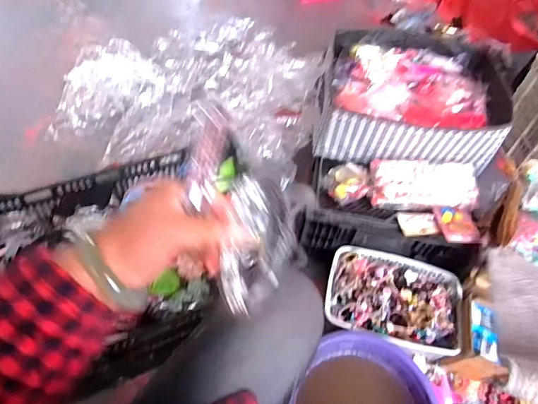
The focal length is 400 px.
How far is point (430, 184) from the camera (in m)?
0.880
